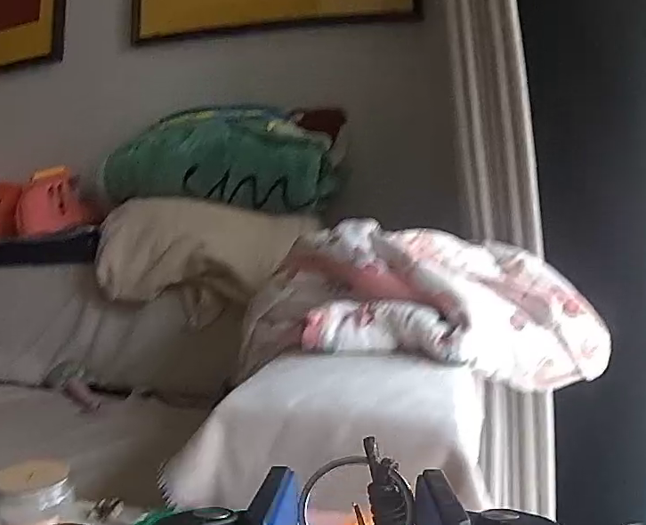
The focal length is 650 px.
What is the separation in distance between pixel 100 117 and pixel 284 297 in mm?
904

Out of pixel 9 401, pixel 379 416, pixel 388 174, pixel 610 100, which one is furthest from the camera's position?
pixel 388 174

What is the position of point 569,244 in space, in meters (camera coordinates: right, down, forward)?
(0.395, -0.034, 1.017)

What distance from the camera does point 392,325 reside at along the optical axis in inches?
30.22

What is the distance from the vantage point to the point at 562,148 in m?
1.002

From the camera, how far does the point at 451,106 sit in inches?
43.61

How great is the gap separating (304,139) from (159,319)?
45.6cm

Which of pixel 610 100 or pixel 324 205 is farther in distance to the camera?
pixel 324 205

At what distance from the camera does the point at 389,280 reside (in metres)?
0.810

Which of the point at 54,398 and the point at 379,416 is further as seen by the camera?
the point at 54,398

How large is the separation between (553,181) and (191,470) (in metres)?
0.707

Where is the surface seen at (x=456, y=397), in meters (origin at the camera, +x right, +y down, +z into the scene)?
(0.132, 0.132, 0.635)

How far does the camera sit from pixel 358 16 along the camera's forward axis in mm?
1409

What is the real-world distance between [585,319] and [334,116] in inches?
29.83

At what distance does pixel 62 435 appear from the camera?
1.043m

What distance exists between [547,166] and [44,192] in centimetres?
112.6

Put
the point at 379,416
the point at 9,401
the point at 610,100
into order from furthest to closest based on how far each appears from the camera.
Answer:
1. the point at 9,401
2. the point at 610,100
3. the point at 379,416

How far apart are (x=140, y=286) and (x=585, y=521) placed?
0.959 m

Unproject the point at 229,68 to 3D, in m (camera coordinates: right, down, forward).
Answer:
(-0.218, -0.449, 1.483)

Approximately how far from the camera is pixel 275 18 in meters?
1.453

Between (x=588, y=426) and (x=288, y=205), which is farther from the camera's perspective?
(x=288, y=205)

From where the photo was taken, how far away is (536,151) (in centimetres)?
100.2

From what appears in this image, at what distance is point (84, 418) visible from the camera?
1.129m
